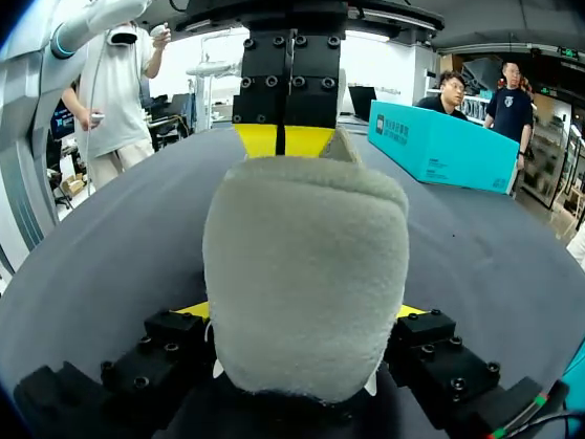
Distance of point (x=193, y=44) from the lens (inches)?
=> around 122.3 inches
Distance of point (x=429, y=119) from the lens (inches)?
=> around 12.1 inches
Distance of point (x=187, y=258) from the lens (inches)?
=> around 7.3 inches
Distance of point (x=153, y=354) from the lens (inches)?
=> around 2.1 inches
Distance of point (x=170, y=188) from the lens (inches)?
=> around 12.6 inches
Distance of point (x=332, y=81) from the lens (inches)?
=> around 2.9 inches
